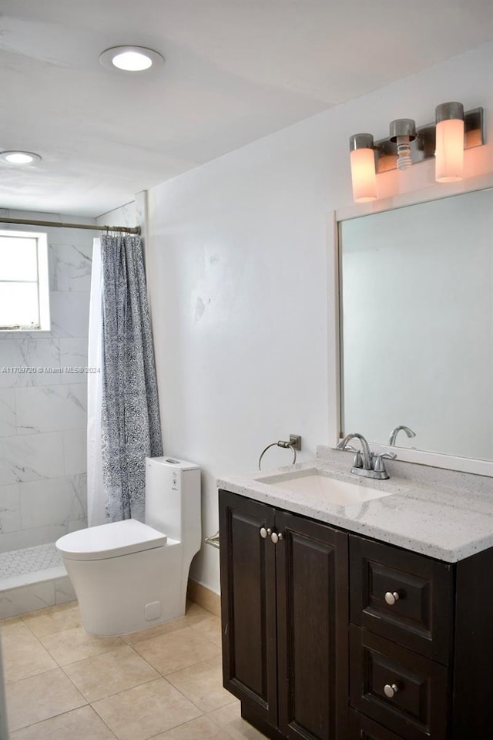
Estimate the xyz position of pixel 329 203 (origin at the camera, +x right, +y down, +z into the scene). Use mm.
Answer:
(329, -660, 2422)

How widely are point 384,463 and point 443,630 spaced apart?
0.78 meters

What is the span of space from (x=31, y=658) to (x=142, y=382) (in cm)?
154

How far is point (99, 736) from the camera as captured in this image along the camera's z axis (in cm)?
226

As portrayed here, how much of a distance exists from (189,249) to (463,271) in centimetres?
172

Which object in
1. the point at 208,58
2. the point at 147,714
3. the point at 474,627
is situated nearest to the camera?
the point at 474,627

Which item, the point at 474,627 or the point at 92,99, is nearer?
the point at 474,627

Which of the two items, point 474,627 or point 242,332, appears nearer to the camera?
point 474,627

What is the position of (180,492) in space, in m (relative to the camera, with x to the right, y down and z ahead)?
(-0.35, 0.65, 3.21)

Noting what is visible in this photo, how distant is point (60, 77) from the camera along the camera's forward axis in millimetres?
2031

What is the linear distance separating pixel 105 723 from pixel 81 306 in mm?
2780

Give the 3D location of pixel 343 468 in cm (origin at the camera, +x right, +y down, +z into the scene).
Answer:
(37, 38, 236)

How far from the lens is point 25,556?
12.8ft

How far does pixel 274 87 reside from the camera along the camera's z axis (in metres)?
2.17

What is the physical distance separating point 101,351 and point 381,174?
78.3 inches

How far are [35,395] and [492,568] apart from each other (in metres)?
3.33

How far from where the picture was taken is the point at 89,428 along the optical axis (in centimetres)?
364

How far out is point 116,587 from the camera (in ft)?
9.86

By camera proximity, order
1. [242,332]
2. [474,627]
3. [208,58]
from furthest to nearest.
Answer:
[242,332] > [208,58] > [474,627]

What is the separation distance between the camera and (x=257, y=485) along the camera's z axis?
7.00 feet

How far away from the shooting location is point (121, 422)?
3.57m

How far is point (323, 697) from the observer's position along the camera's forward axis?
1860 mm
